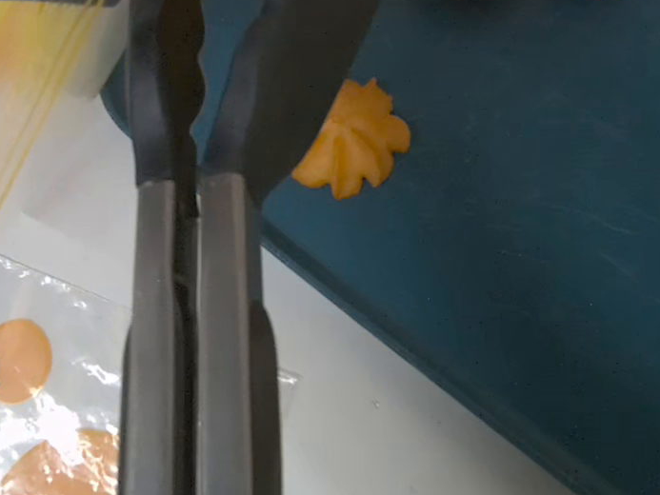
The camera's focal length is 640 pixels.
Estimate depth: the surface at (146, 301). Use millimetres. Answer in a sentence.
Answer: That's 92 millimeters.
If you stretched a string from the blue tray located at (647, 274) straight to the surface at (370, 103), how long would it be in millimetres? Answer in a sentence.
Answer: My estimate is 104 millimeters.
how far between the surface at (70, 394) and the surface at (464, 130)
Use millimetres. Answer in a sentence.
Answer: That's roughly 166 millimeters.
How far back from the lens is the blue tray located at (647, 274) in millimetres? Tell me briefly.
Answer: Estimated at 238 millimeters.
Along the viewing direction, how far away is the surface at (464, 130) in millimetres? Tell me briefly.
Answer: Depth: 244 millimeters.
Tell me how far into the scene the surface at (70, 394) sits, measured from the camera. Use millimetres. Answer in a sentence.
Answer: The depth is 214 millimeters.
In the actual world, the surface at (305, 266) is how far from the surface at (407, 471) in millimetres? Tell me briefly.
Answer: About 71 millimeters apart.
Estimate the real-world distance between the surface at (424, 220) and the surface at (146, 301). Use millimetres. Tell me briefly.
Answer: Around 156 millimeters.
